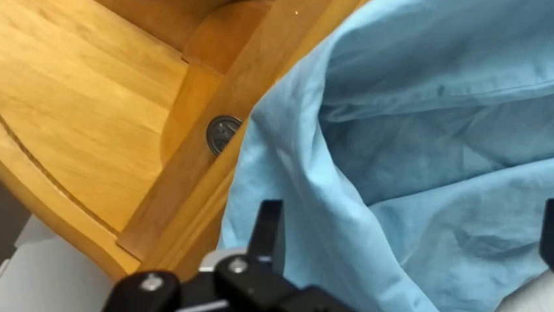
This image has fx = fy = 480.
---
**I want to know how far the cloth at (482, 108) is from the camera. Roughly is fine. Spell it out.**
twenty-seven centimetres

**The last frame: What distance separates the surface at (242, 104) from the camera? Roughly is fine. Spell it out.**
thirty-one centimetres

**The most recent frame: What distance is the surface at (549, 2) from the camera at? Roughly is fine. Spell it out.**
twenty-three centimetres

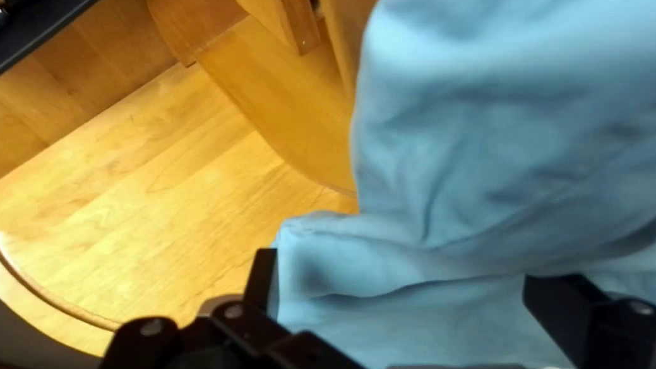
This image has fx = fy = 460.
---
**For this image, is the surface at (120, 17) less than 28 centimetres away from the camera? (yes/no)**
no

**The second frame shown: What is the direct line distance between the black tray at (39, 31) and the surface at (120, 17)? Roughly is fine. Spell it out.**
eight centimetres

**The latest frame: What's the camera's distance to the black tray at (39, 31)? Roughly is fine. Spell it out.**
thirty-eight centimetres

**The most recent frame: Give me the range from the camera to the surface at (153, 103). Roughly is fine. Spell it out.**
forty-eight centimetres

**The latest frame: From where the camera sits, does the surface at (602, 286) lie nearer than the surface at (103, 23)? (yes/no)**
yes

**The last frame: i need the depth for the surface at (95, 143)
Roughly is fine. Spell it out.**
forty-six centimetres

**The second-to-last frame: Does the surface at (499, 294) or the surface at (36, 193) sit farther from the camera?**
the surface at (36, 193)

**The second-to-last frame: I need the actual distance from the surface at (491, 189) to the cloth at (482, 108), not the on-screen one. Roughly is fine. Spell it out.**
five centimetres

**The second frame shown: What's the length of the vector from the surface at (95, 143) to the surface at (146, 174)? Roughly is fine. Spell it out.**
eight centimetres

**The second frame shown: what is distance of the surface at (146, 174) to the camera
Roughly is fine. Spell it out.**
forty-two centimetres

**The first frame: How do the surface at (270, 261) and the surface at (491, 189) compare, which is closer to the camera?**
the surface at (270, 261)

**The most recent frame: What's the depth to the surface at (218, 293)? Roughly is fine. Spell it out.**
thirty-four centimetres

